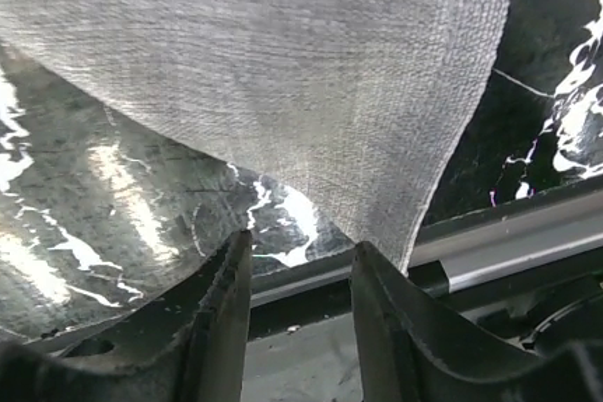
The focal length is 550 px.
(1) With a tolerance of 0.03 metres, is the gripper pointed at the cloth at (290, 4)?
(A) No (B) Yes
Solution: (A) No
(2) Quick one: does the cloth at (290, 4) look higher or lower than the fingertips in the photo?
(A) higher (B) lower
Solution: (A) higher
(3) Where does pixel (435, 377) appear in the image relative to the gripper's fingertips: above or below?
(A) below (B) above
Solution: (A) below
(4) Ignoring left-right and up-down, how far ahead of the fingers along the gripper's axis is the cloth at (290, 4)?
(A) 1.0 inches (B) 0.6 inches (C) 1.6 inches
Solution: (A) 1.0 inches
